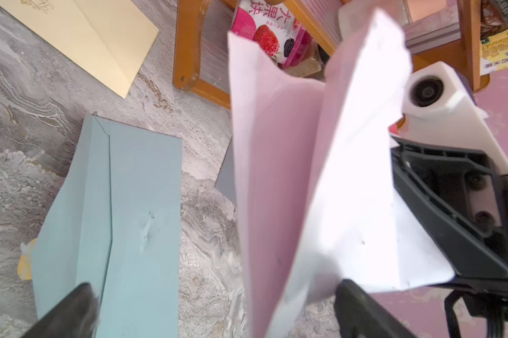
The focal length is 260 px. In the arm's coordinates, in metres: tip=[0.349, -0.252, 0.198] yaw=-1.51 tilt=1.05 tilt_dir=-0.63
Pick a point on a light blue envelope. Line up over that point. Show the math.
Light blue envelope: at (110, 231)
Spot straight below the gripper: (217, 292)
Offset right in the image ~ 0.046 m (as if seen from straight overhead; perspective puts the point's pixel left of the landing spot)
Offset up in the image ~ 0.016 m
Image right, in the arm's axes = (cos(yaw), sin(yaw)) = (cos(-1.51), sin(-1.51)) = (0.061, -0.998)
Image up, in the arm's axes = (-sin(yaw), cos(yaw)) = (0.998, 0.061)
Move = offset right * image right + offset up * image up = 0.046 * (0.061, -0.998) + 0.016 * (0.998, 0.061) = (0.019, -0.045) m
New position = tip + move = (0.349, -0.252) + (0.019, -0.045) = (0.368, -0.297) m
Distance to move = sqrt(0.019**2 + (-0.045)**2) = 0.049 m
Lined up before moving (within 0.02 m)? 0.049 >= 0.02, so no
